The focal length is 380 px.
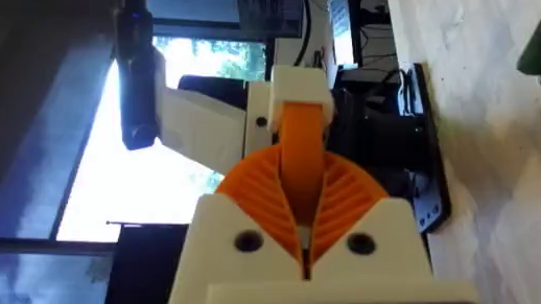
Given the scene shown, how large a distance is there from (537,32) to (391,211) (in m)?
0.15

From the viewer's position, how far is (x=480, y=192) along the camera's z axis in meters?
0.31

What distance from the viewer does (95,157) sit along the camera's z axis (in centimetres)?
252.7

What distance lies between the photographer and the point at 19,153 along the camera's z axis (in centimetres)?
252.9

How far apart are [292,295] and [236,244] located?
3.4cm

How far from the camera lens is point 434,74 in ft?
1.33

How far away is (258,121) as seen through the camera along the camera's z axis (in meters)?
0.27

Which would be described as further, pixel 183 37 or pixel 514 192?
pixel 183 37

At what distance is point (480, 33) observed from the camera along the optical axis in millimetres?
311

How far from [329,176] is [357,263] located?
0.05 meters

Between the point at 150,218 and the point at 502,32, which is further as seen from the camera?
the point at 150,218

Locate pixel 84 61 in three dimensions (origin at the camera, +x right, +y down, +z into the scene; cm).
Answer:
(-132.6, -65.2, 278.5)

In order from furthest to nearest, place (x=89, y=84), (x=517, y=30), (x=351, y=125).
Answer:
(x=89, y=84) → (x=351, y=125) → (x=517, y=30)

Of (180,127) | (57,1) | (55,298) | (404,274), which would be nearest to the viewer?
(404,274)

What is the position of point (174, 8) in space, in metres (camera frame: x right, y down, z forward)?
(-0.760, -1.145, 3.055)

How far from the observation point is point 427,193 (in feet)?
1.29

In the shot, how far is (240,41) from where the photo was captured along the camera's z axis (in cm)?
304.5

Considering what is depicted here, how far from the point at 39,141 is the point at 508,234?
111.55 inches

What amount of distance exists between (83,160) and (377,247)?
2686 mm

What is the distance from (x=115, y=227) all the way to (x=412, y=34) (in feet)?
7.50

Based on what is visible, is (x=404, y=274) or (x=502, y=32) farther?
(x=502, y=32)

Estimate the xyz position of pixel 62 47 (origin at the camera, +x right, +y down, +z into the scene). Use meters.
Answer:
(-1.501, -0.758, 2.825)

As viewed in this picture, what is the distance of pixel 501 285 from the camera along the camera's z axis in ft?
0.90
